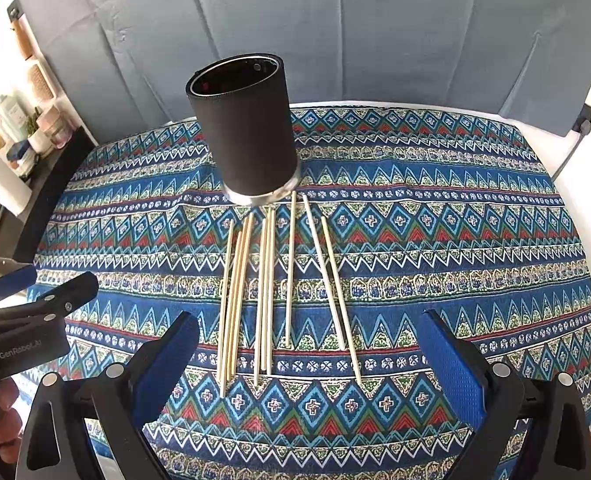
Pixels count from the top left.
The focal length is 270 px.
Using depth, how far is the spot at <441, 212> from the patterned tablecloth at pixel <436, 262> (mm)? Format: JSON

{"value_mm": 77}

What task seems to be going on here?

Picking up thin sticks, perhaps to put in a container

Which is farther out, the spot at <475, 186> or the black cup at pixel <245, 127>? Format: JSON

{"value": "spot at <475, 186>"}

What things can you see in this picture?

Thin wooden sticks, a black cup, a patterned cloth, gripper arms, a grey backdrop

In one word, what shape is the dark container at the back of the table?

Cylindrical

